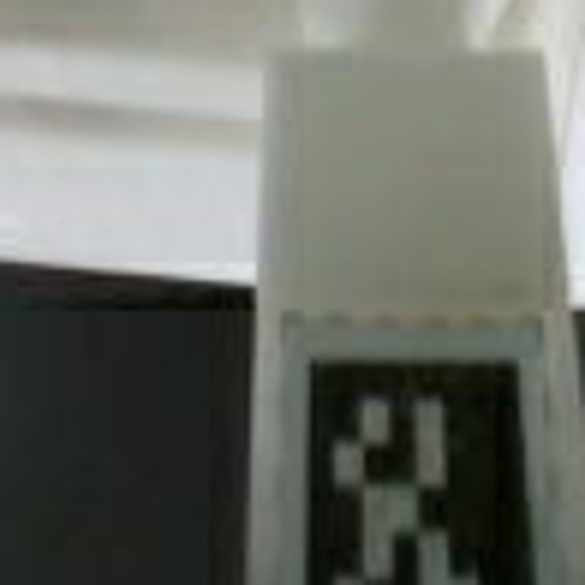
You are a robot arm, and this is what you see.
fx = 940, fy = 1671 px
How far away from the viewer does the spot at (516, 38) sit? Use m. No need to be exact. About 0.14 m.
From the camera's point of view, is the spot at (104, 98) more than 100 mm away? Yes
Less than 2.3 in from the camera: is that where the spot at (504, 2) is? No
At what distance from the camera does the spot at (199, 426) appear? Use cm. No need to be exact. Roughly 25 cm.
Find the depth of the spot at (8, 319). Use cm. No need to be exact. Estimated at 24 cm.
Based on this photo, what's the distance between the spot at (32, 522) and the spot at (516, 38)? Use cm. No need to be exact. About 19 cm apart.
